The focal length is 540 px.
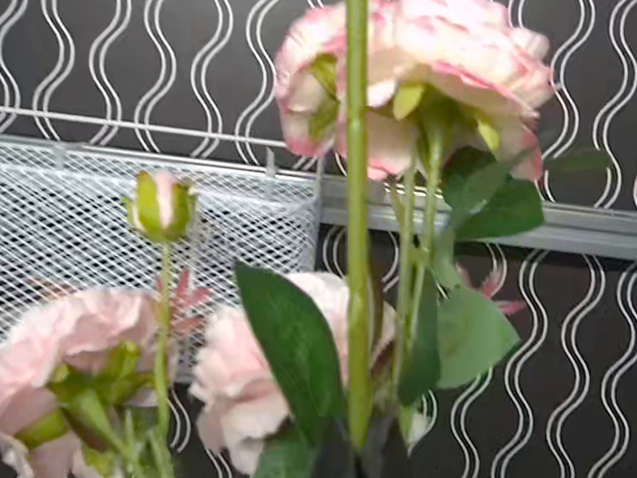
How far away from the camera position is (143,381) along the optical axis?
23.1 cm

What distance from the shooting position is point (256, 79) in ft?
1.413

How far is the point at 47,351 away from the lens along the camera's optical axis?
0.678 ft

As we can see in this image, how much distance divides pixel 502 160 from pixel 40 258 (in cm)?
26.5

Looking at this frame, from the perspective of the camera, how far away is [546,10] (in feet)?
1.308

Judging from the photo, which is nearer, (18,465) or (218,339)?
(218,339)

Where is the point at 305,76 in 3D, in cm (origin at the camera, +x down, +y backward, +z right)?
(-6.5, -22.2, -0.6)

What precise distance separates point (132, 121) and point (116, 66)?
0.043 metres

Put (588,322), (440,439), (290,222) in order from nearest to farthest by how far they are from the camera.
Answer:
(290,222) < (588,322) < (440,439)

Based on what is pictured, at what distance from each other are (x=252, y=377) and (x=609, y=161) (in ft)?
1.214

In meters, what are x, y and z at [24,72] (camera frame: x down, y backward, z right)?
(-0.128, -0.440, -0.235)

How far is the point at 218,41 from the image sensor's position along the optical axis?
426 mm

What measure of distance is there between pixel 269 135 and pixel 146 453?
10.25 inches

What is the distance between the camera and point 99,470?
229 mm

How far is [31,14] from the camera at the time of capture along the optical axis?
0.429 metres

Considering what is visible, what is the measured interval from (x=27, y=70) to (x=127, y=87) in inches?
3.17

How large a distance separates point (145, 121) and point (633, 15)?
40.1 centimetres

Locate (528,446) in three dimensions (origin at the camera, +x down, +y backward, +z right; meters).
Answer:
(0.160, -0.485, 0.180)

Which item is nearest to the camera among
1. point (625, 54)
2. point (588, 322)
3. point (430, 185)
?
point (430, 185)

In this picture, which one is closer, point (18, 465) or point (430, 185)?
point (430, 185)

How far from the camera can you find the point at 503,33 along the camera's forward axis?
153 millimetres

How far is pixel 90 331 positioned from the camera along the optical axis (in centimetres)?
21.7

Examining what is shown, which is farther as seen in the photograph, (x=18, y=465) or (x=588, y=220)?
(x=588, y=220)
